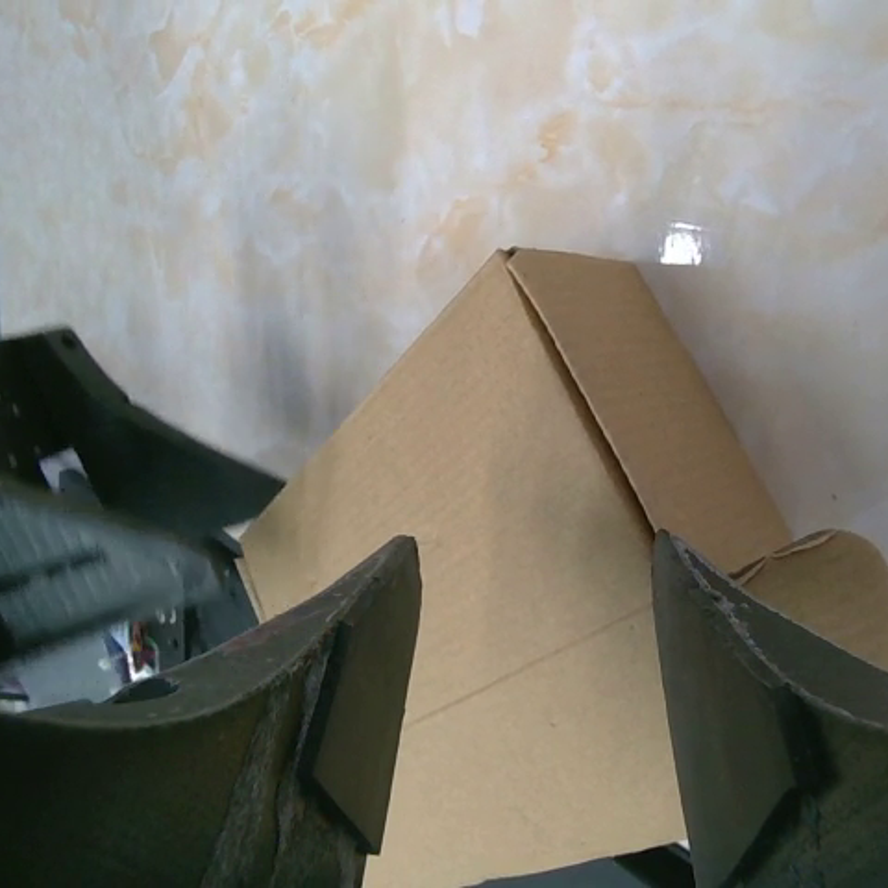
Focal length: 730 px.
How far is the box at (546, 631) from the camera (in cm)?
17.9
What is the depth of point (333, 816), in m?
0.086
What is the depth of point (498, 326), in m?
0.172
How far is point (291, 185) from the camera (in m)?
0.310
